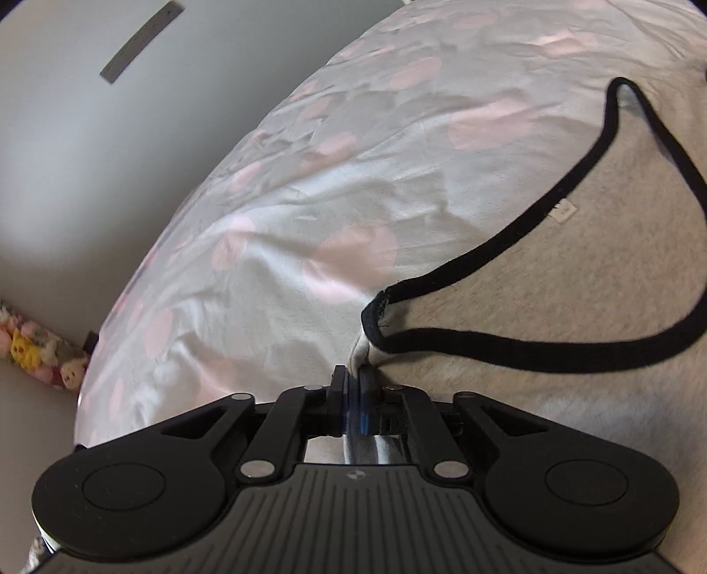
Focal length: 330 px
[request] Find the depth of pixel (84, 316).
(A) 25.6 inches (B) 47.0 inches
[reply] (B) 47.0 inches
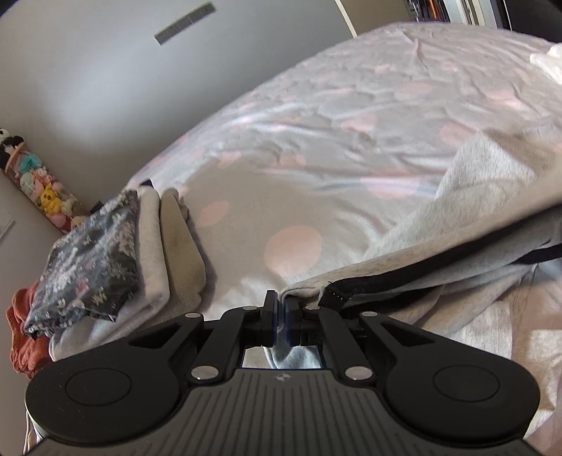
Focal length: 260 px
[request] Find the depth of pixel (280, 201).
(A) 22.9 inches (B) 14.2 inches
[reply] (B) 14.2 inches
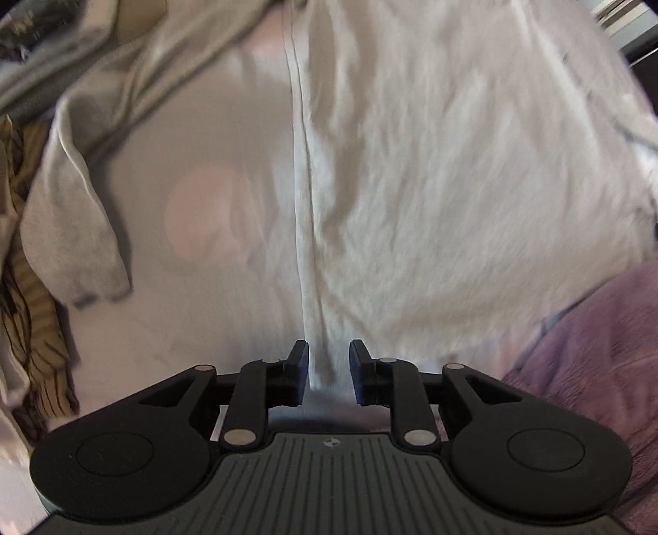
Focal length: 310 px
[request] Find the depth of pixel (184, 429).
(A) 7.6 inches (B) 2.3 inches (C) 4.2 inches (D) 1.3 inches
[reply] (B) 2.3 inches
